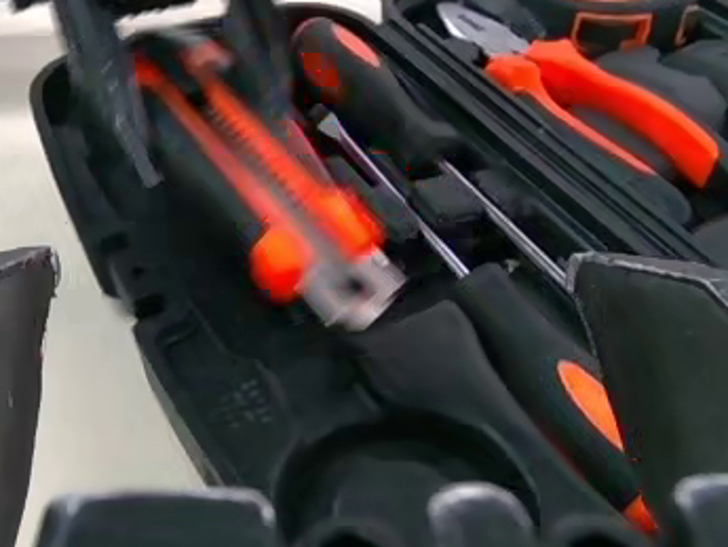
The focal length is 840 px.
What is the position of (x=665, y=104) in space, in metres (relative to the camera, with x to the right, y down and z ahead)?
(0.104, -0.059, 0.301)

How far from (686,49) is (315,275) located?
0.688ft

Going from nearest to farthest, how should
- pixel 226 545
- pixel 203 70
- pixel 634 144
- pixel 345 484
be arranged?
pixel 226 545 → pixel 345 484 → pixel 203 70 → pixel 634 144

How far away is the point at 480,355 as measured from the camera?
0.709 ft

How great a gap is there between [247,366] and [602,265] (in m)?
0.121

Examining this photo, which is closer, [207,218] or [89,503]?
[89,503]

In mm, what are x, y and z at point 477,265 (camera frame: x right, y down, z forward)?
(33, -3, 253)

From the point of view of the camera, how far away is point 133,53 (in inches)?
9.76

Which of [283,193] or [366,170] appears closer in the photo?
[283,193]

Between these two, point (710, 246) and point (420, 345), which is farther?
point (710, 246)

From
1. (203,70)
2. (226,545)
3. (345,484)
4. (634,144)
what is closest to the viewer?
(226,545)

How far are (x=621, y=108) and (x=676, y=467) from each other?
0.793 feet

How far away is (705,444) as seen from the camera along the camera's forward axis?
80mm

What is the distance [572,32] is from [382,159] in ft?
0.384

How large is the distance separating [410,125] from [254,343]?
0.341ft

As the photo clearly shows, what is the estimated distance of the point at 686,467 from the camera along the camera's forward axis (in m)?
0.083

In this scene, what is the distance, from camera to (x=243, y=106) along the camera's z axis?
0.763 ft

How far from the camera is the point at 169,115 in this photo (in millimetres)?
229

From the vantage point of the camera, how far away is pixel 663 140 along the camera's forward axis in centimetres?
29.8

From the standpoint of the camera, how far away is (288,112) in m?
0.234

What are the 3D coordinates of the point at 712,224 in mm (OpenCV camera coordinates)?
(105, -15, 265)

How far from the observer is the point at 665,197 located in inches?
10.56

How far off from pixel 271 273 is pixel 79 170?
0.277ft
